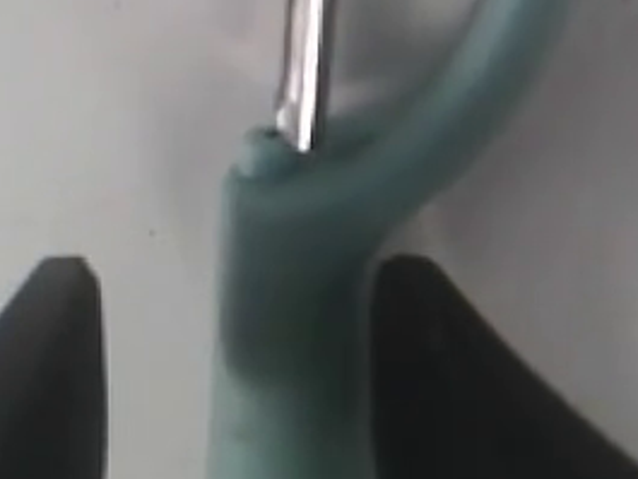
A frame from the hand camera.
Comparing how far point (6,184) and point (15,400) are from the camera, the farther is point (6,184).
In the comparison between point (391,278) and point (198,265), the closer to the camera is point (391,278).
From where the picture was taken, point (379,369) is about 11.6 centimetres away.
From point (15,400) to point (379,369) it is 3.8 centimetres.
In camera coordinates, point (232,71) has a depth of 13.0 centimetres.
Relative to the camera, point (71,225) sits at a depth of 14.1 centimetres.
